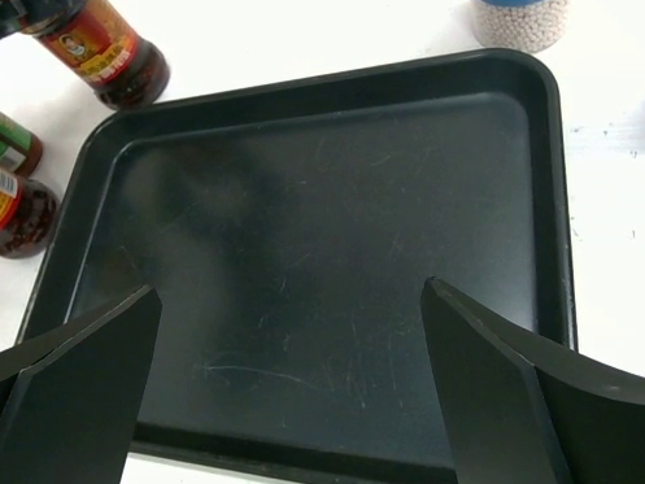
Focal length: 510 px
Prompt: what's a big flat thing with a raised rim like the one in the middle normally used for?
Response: Carrying or holding items

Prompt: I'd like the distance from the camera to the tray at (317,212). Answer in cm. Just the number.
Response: 32

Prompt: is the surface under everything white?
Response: Yes, it's a white surface.

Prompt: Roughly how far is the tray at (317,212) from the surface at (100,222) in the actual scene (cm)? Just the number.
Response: 18

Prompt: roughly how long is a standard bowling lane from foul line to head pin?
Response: About 18.3 m (60 ft)

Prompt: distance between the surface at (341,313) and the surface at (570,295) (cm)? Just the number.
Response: 12

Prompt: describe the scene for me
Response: A dark, empty tray with some scratches sits on a white surface, with two dark gripper fingers reaching in from the bottom corners. Glass bottles or jars with colourful labels are at the upper left. At the top right is part of a container with a blue top and small pale beads showing below.

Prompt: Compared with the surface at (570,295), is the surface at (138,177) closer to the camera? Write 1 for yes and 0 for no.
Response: 0

